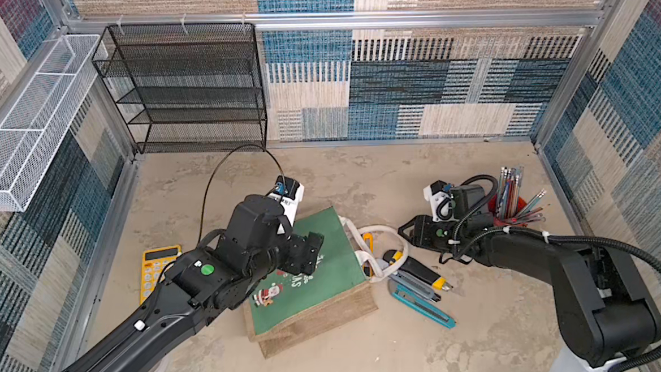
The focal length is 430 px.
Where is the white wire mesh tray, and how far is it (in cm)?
(74, 60), 93.7 cm
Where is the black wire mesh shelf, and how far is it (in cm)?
(175, 86), 111.4 cm
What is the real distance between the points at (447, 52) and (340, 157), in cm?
38.5
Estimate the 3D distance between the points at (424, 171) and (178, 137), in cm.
71.0
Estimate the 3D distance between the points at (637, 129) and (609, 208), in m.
0.20
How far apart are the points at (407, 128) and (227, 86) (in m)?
0.52
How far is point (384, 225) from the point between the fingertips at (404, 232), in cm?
8.0
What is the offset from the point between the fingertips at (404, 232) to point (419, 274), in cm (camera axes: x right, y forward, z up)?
2.8, -2.3, -9.1
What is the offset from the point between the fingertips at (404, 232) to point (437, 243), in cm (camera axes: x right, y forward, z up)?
4.6, -10.9, -1.0
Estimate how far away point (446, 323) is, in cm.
89.2
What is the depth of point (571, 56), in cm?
106.6
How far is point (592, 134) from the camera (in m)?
1.05
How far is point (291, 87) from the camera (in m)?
1.13
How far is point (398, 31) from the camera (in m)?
1.01
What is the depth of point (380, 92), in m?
1.15
